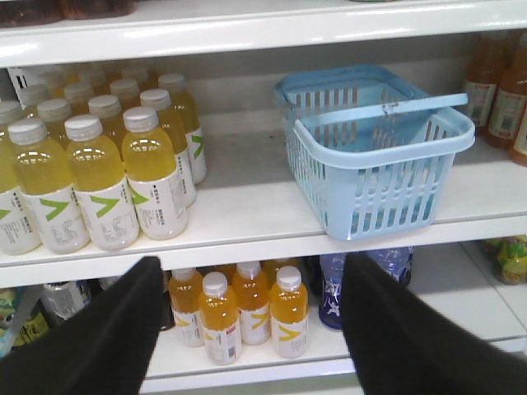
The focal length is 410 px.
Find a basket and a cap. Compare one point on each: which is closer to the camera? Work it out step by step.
Basket: pixel (374, 143), depth ≈ 67.1 cm
Cap: pixel (83, 127), depth ≈ 47.0 cm
Compare the depths: 47.0 < 67.1
Answer: cap
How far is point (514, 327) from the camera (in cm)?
75.9
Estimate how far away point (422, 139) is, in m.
0.571
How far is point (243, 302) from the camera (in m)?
0.691
